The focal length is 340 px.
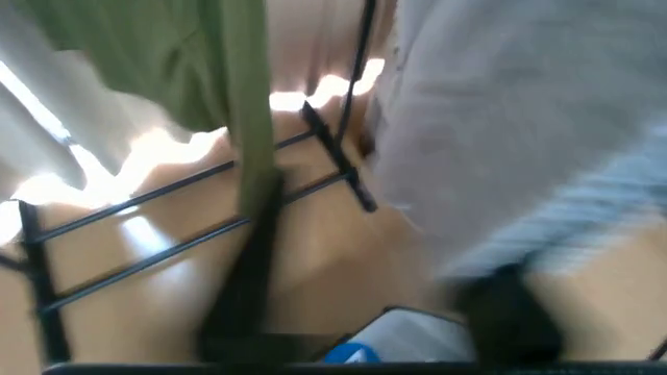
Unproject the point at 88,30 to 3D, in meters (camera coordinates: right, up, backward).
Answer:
(-0.284, 0.183, -0.400)

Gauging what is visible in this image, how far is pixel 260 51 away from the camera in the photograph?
26.4cm

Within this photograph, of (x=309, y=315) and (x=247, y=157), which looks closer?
(x=247, y=157)

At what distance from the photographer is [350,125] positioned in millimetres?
938

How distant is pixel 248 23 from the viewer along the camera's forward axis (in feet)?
0.786

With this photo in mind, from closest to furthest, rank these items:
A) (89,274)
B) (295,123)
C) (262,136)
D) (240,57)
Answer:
(240,57)
(262,136)
(89,274)
(295,123)

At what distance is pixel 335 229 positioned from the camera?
81.1cm

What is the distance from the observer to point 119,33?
36.8 cm

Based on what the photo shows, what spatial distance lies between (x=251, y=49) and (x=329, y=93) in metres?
0.747

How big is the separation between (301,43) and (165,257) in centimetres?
57.1

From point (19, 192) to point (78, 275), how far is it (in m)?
0.246

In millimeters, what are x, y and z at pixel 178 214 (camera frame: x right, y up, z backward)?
(-348, -63, -788)

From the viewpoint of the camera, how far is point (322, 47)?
0.842 m

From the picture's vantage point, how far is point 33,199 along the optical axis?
768 millimetres

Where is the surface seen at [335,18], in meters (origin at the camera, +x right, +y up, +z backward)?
(0.012, 0.388, -0.789)

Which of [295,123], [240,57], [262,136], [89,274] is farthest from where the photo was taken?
[295,123]

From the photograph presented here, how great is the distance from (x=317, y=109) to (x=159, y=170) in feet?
1.429

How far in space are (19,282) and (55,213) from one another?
0.506 feet

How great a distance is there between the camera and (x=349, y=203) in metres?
0.846

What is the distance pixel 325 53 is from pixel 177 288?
646 mm

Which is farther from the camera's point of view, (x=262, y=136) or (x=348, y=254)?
(x=348, y=254)

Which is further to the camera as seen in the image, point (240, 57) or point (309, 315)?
point (309, 315)

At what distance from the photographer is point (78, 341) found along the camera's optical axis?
64.8cm
